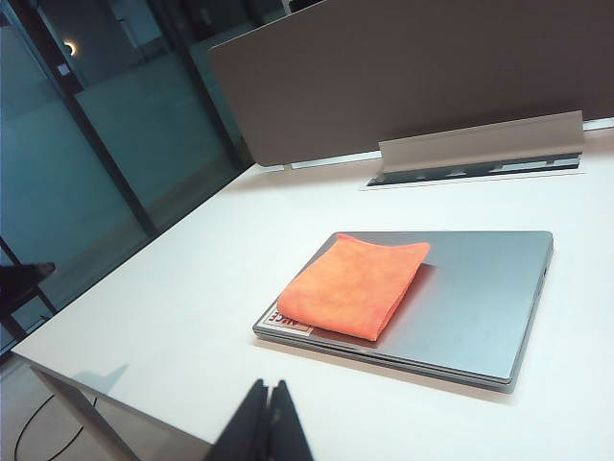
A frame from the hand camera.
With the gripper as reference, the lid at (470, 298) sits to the right.
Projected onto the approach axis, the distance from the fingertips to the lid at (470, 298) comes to 308 mm.
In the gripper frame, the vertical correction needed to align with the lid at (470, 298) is 231 mm down.
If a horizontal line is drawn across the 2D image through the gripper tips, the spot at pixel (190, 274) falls above it.
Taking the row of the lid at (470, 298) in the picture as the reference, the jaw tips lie below it.
